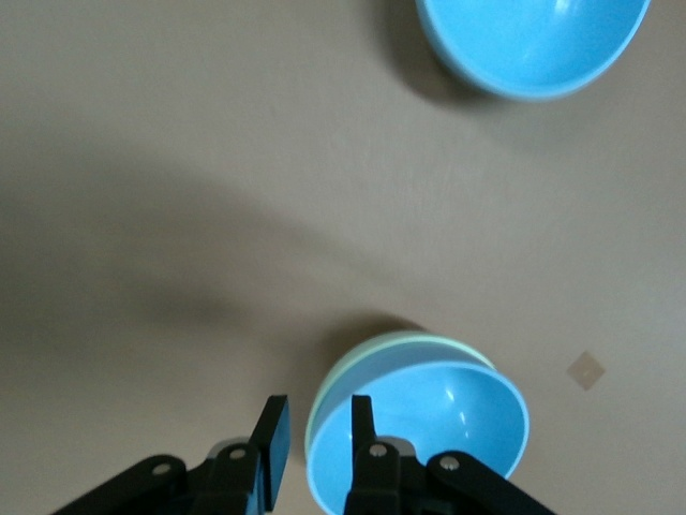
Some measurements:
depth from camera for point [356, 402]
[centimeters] about 15.0 cm
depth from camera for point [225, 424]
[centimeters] about 29.5 cm
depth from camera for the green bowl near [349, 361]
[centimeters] about 24.5 cm
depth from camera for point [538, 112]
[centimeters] about 27.9 cm
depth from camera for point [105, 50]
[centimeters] about 23.6 cm
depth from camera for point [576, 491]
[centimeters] about 35.2 cm
